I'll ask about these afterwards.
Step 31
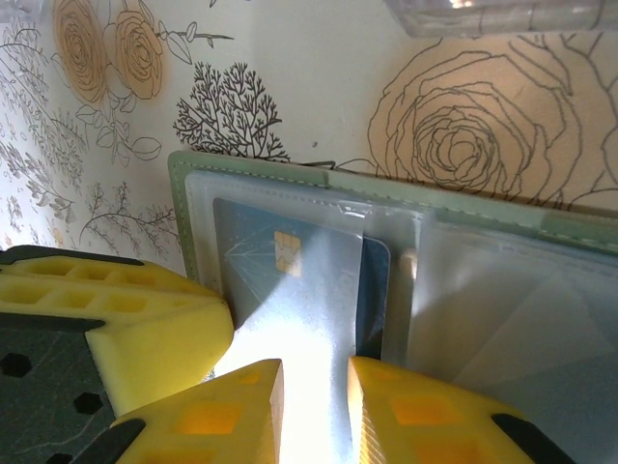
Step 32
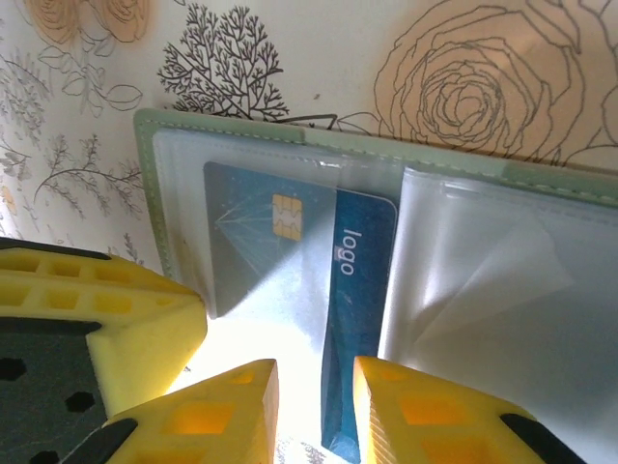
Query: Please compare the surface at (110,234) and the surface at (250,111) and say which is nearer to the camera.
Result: surface at (250,111)
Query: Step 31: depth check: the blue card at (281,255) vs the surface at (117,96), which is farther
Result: surface at (117,96)
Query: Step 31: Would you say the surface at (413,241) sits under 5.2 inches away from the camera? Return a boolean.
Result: true
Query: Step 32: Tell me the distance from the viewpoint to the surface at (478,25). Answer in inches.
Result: 2.6
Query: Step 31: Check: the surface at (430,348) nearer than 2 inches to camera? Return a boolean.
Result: false
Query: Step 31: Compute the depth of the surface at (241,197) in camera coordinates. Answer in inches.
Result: 4.0
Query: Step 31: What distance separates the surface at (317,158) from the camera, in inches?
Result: 3.5
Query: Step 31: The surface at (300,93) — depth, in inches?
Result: 3.3
